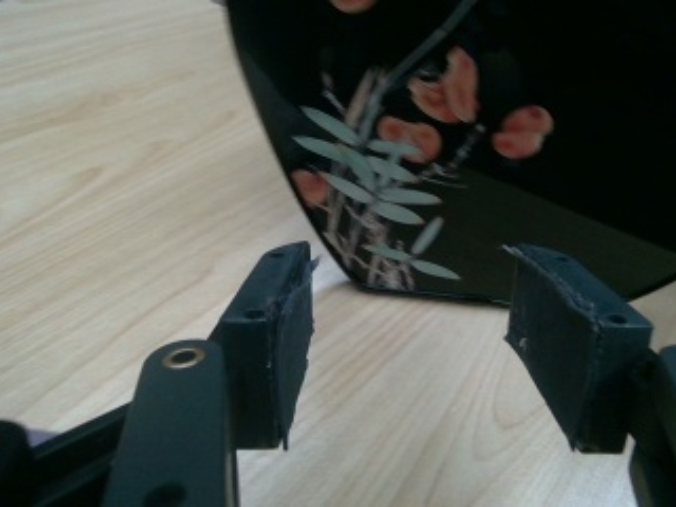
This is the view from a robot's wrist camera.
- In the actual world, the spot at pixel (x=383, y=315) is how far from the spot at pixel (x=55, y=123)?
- 217 millimetres
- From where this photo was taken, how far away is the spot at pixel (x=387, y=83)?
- 143 millimetres
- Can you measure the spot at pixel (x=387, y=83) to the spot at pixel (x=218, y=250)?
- 108 millimetres
